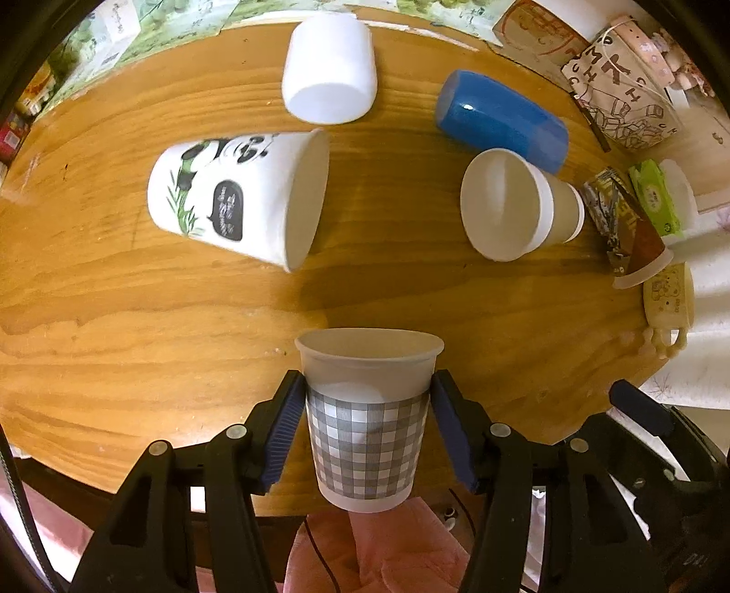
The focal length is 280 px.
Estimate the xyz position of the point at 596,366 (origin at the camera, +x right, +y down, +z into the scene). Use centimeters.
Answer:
(23.5, 6.2, 20.9)

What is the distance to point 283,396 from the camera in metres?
0.094

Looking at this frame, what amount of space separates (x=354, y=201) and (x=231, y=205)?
89 millimetres

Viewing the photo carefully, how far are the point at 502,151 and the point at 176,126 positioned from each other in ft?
0.765

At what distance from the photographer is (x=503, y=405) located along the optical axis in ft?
0.595

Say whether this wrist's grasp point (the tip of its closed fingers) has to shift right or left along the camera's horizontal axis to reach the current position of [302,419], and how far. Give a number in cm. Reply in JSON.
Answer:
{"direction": "left", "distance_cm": 3.7}

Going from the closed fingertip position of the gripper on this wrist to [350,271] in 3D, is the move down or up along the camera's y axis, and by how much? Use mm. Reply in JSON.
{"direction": "up", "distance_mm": 55}

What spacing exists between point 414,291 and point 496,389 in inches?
3.73

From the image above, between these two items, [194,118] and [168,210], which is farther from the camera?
[194,118]

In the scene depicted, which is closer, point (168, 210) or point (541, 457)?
point (541, 457)

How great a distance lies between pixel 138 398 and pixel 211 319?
0.081 meters

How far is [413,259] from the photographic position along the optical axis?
0.175 m

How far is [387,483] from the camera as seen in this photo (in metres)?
0.104

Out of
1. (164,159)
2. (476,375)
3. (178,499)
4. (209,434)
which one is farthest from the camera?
(476,375)

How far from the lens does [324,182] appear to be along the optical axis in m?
0.147

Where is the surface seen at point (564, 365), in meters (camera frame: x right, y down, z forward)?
(0.175, 0.053, 0.198)

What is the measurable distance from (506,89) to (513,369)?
0.214 metres

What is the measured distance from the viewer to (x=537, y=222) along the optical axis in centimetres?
12.7

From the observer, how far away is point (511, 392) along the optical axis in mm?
183

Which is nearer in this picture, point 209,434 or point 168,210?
point 168,210

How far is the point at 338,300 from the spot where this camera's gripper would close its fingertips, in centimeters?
5.2

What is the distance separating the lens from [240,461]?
65 mm

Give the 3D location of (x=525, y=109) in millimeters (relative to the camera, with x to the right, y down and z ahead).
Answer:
(119, -145, 145)

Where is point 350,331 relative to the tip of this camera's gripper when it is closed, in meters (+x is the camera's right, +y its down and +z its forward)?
(-0.007, -0.022, 0.009)

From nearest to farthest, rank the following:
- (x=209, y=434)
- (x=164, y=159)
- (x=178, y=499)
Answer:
(x=178, y=499) < (x=164, y=159) < (x=209, y=434)

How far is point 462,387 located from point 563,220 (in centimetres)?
13.0

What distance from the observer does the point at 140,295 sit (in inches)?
5.41
